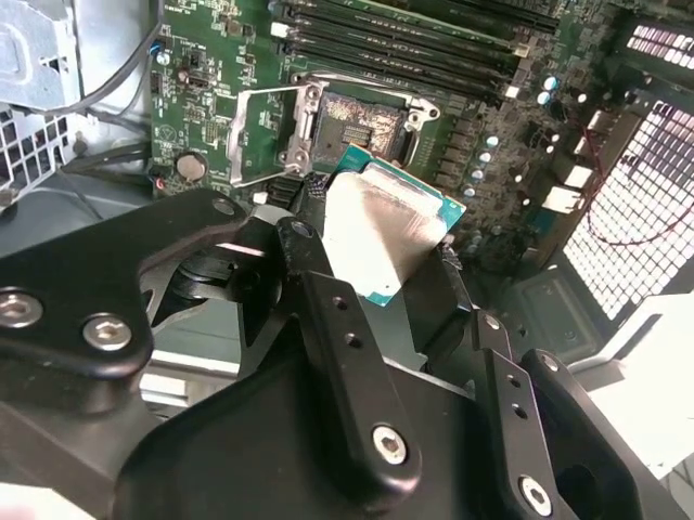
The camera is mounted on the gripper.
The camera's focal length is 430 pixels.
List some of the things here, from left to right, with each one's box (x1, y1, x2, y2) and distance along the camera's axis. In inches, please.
- black cable: [35, 0, 164, 117], 9.3 in
- black cable: [62, 143, 151, 173], 12.8 in
- black cable: [68, 168, 152, 187], 13.5 in
- black cable: [83, 108, 149, 134], 12.5 in
- green computer motherboard: [152, 0, 618, 264], 11.3 in
- black RAM module slot: [286, 42, 501, 106], 10.8 in
- black RAM module slot: [288, 0, 513, 58], 10.4 in
- black RAM module slot: [293, 11, 518, 77], 10.7 in
- black RAM module slot: [298, 26, 511, 84], 10.5 in
- black RAM module slot: [314, 0, 514, 40], 10.3 in

